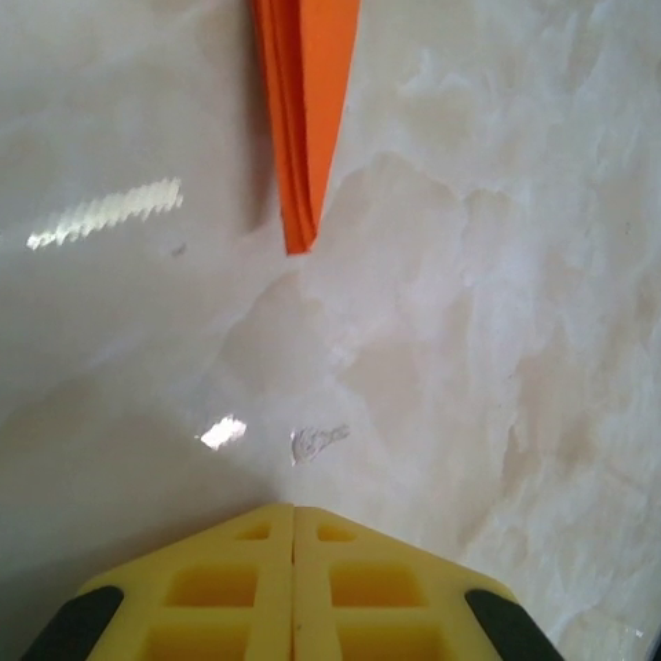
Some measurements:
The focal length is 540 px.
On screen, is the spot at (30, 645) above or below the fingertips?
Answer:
below
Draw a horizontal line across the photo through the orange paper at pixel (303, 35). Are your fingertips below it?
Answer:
yes
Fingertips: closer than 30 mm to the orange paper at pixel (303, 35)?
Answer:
no
